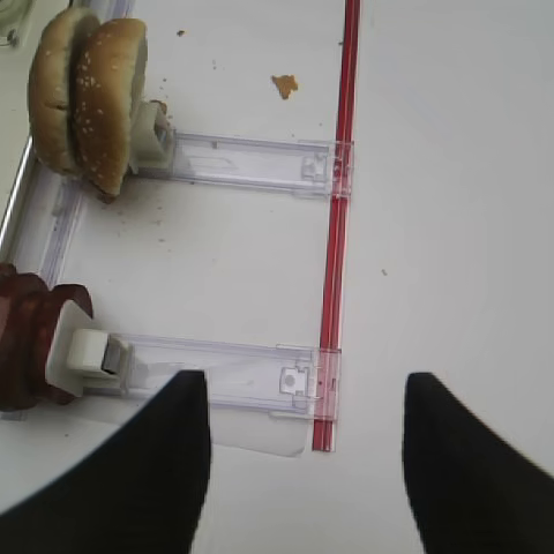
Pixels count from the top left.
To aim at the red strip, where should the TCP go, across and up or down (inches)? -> Right: 1.0 inches; up: 0.5 inches
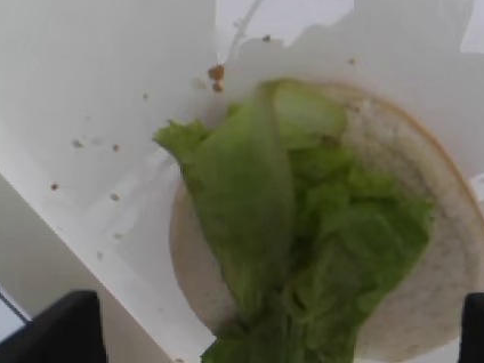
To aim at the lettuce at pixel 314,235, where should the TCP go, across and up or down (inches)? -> Right: 0.3 inches; up: 0.6 inches
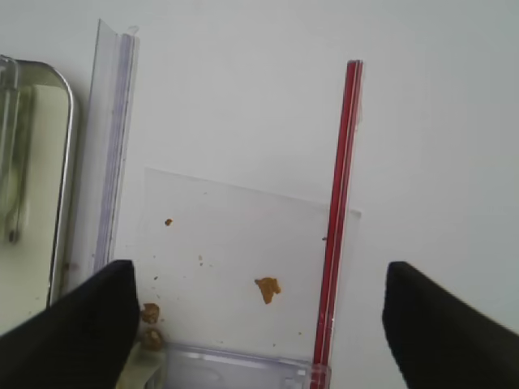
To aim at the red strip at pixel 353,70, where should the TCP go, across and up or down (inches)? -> Right: 2.6 inches; up: 1.8 inches
